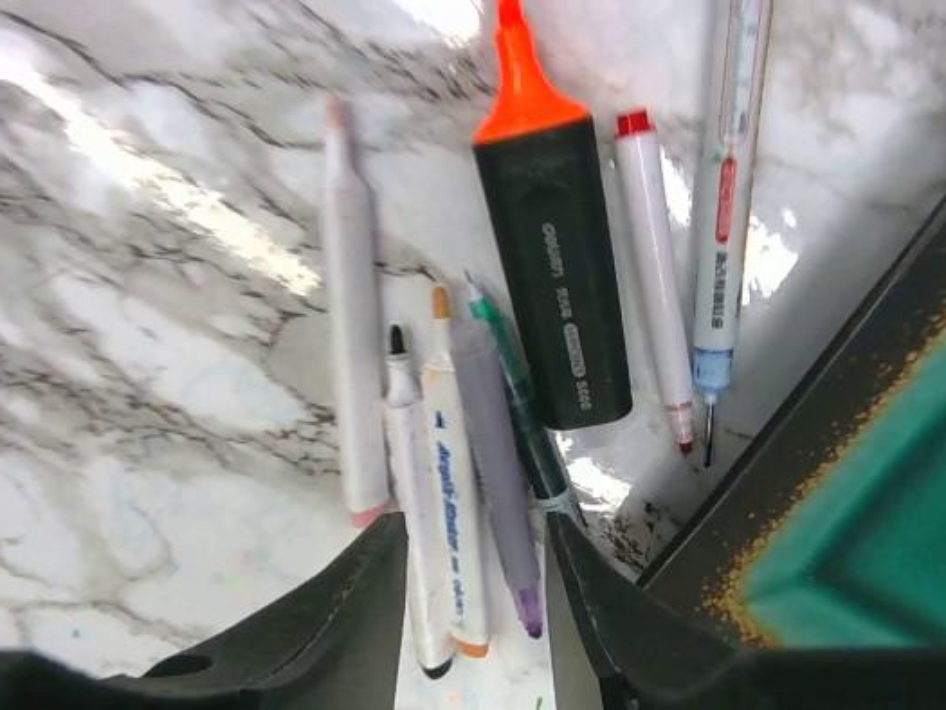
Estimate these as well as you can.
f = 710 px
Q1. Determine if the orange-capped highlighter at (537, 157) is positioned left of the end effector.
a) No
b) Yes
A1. a) No

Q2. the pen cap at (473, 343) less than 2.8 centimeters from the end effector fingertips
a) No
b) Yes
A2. a) No

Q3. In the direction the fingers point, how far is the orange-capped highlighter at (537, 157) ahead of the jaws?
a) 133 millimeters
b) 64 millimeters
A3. b) 64 millimeters

